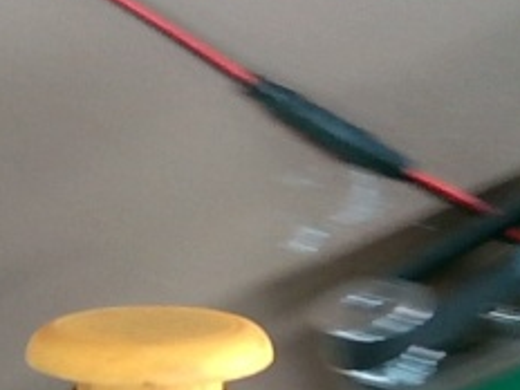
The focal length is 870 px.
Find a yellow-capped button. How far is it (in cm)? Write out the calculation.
Pixel: (155, 361)
Endpoints: (28, 361), (270, 361)
Apparent size = 270 - 28 = 242 px
Physical size ≈ 3.9 cm
Distance = focal length × physical size / apparent size = 870 × 3.9 / 242 = 14.0 cm
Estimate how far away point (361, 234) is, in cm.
28.8
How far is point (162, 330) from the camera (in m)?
0.143
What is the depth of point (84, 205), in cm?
27.1
